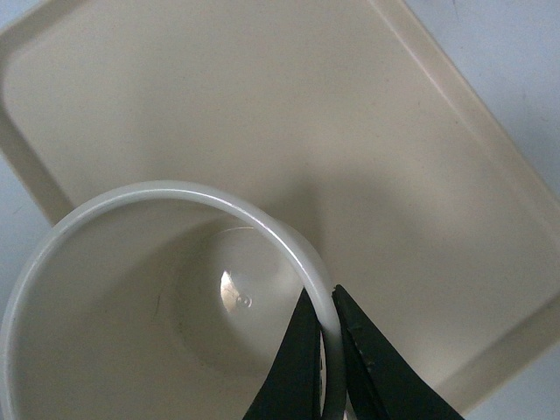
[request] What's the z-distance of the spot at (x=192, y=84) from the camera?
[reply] The camera is 19.6 centimeters from the spot at (x=192, y=84).
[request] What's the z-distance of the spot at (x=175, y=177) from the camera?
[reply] The camera is 19.2 centimeters from the spot at (x=175, y=177).
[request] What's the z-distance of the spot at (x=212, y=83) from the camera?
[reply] The camera is 19.6 centimeters from the spot at (x=212, y=83).
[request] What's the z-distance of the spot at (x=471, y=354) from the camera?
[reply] The camera is 18.6 centimeters from the spot at (x=471, y=354).
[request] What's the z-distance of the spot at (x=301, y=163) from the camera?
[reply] The camera is 19.1 centimeters from the spot at (x=301, y=163).
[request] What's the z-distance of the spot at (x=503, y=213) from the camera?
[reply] The camera is 19.0 centimeters from the spot at (x=503, y=213).
